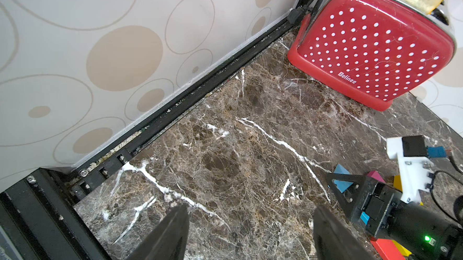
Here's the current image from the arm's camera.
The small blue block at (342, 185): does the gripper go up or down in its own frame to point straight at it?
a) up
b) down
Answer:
b) down
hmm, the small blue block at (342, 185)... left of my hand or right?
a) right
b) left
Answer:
a) right
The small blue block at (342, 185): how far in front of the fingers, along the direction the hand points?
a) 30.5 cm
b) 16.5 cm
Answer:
b) 16.5 cm
